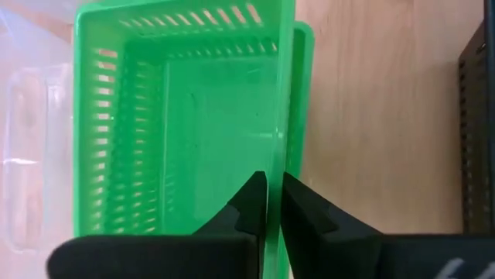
Operator: Right or left: which way to slide the gripper toward the green basket at [186, 123]?
A: right
B: left
Robot: B
Operator: I'd like to know the vertical offset, gripper frame, from my fingers' line to the green basket at [186, 123].
Robot: Up 0.7 centimetres.
Operator: How much further along its pointing direction must the tool tip go to reach the level of the green basket at [186, 123]?
A: 7.5 centimetres
B: 4.2 centimetres
Robot: A
